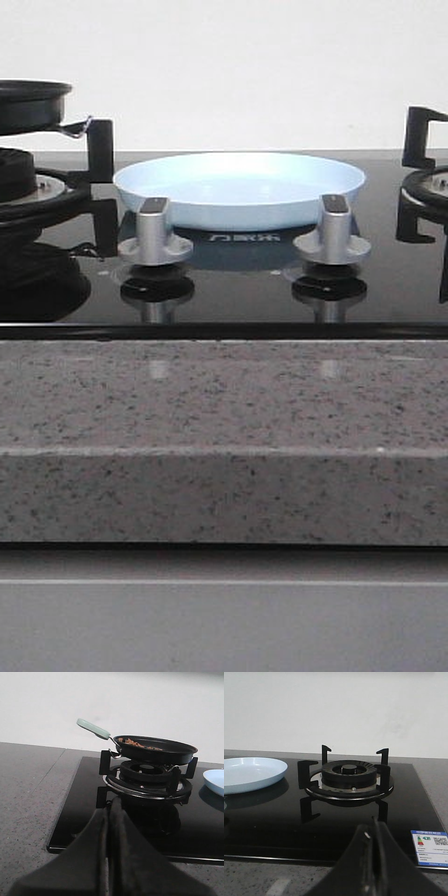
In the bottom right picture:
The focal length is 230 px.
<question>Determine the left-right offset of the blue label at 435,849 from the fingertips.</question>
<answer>2.9 inches right</answer>
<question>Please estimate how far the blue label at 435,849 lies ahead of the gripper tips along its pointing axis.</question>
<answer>4.9 inches</answer>
